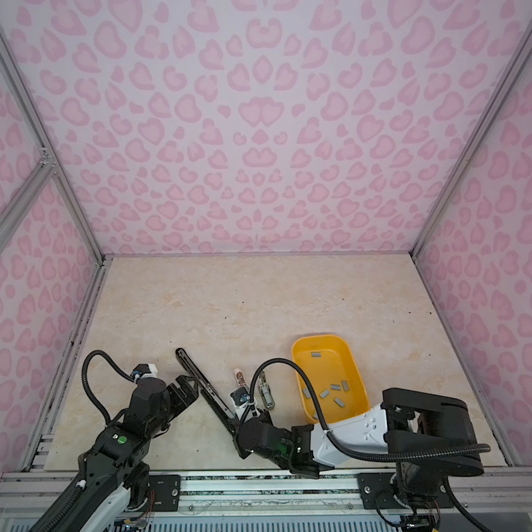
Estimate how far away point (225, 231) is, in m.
1.20
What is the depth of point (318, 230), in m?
1.19
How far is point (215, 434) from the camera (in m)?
0.83
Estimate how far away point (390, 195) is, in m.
1.09
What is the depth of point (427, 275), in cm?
122.0
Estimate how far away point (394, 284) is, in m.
1.15
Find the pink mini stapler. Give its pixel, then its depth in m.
(238, 373), 0.869 m
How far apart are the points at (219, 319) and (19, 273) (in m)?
0.56
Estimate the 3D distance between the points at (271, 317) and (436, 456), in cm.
65.7
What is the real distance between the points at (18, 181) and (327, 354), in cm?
95.3
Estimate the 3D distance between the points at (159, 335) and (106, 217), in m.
0.46
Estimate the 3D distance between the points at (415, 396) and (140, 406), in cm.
47.4
